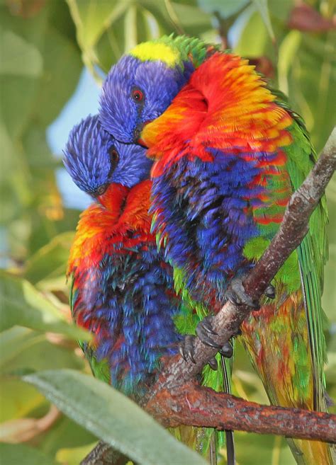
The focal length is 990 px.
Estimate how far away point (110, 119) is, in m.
0.499
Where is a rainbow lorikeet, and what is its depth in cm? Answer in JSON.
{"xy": [227, 199], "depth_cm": 43.0}
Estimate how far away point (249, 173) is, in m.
0.425
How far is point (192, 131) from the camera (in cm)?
44.3
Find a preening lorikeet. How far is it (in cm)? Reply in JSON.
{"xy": [124, 272], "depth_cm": 48.3}
